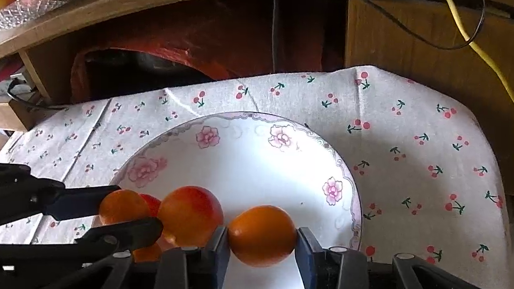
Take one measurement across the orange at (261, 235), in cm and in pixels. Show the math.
Real span ≈ 2.7 cm
Edge pixels: (252, 207), (272, 264)
Span in the image = √((272 - 252)² + (264 - 207)²) = 60 px
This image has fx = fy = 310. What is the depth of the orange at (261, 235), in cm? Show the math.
Distance = focal length × real span / span in the image = 310 × 2.7 / 60 = 13.9 cm
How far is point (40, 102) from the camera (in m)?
0.36
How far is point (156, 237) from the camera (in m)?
0.16
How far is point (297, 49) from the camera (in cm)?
38.2
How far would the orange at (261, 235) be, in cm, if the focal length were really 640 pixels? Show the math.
Distance = focal length × real span / span in the image = 640 × 2.7 / 60 = 28.8 cm
